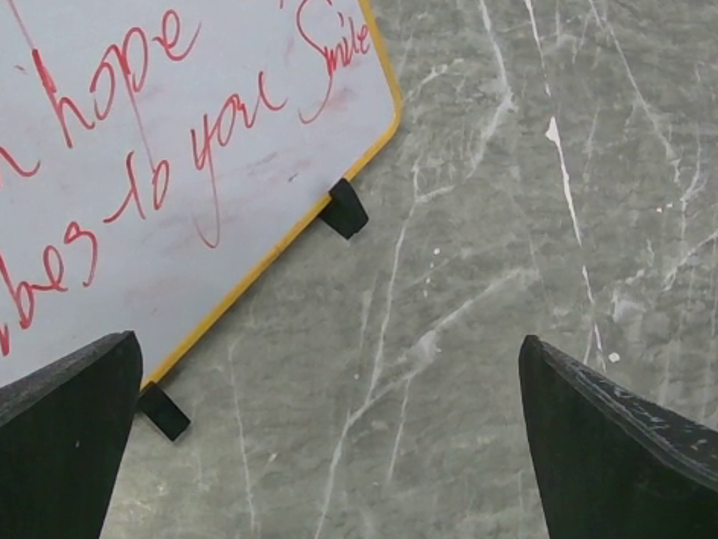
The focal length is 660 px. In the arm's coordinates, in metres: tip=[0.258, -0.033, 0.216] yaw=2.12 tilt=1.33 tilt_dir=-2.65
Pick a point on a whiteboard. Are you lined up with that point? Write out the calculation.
Whiteboard: at (55, 98)
Going straight down, the gripper lands at: (250, 476)
Offset right in the picture ≈ -0.096 m
Offset up in the picture ≈ 0.121 m
Picture right, in the arm's axes = (cos(yaw), sin(yaw)) = (cos(2.12), sin(2.12)) = (-0.522, 0.853)
Picture up, in the arm's axes = (-sin(yaw), cos(yaw)) = (-0.853, -0.522)
Move = offset right · picture right + offset up · picture up = -0.096 · (-0.522, 0.853) + 0.121 · (-0.853, -0.522) = (-0.053, -0.145) m
New position = tip + move = (0.258, -0.033) + (-0.053, -0.145) = (0.205, -0.178) m
Distance to move = √((-0.053)² + (-0.145)²) = 0.154 m
Lined up (within 0.02 m)? 0.154 ≥ 0.02, so no
